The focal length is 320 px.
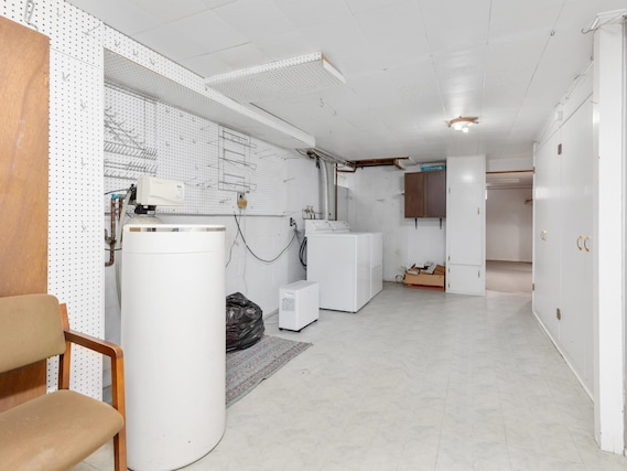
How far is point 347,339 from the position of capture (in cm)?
341

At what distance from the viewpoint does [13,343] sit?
141cm

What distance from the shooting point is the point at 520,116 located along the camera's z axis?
129 inches

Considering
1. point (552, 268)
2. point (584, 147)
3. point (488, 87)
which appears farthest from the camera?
point (552, 268)

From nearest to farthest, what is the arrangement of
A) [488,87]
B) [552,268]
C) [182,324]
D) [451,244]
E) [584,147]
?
[182,324] < [584,147] < [488,87] < [552,268] < [451,244]

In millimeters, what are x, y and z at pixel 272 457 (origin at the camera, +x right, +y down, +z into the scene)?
(-211, 1166, 1701)

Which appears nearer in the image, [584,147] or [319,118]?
[584,147]

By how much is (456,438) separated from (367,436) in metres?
0.51

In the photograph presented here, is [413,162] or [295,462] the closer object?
[295,462]

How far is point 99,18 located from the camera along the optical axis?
1.86 metres

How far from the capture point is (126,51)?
6.64 feet

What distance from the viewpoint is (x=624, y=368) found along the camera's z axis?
5.33 ft

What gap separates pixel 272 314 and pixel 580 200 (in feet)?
11.5

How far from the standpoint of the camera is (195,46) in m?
2.13

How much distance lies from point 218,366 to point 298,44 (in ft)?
6.56

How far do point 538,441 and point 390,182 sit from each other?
17.3 feet

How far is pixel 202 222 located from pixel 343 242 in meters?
1.89

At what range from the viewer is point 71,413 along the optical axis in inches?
51.4

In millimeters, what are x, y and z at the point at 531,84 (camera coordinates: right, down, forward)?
(1794, -1239, 2547)

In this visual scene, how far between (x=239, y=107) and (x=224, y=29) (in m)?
1.11

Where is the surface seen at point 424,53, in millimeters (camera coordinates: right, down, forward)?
(755, -1227, 2130)

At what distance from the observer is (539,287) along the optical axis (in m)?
3.81

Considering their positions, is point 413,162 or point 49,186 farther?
point 413,162
